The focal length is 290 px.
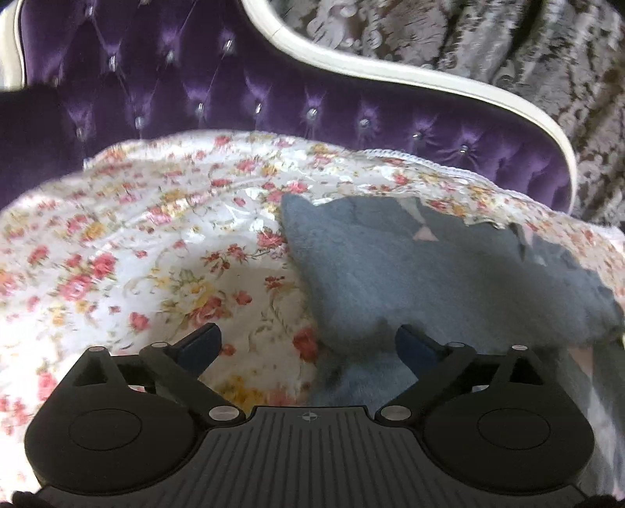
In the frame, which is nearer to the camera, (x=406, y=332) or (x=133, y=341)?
(x=406, y=332)

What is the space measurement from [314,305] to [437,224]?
0.183 metres

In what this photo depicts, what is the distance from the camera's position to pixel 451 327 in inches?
7.08

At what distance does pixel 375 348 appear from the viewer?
15.8cm

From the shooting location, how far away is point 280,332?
6.54 inches

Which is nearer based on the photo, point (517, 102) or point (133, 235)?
point (133, 235)

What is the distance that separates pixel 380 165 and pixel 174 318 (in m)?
0.326

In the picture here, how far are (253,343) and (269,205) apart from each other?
0.151 metres

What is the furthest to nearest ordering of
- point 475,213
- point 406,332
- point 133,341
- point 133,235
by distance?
point 475,213
point 133,235
point 133,341
point 406,332

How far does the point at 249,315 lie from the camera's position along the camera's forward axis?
0.559 feet

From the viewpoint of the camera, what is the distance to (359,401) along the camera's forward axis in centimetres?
13.3

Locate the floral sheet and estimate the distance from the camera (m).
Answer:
[136,254], 0.193 m

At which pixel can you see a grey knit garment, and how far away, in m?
(429, 273), 0.218 m

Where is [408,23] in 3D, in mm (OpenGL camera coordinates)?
(177, 421, -363)

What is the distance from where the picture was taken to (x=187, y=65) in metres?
0.356

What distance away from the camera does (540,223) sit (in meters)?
0.374

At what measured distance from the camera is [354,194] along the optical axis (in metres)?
0.317

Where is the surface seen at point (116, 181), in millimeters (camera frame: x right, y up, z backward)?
(-223, 92, -276)

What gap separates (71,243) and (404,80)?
52.1cm
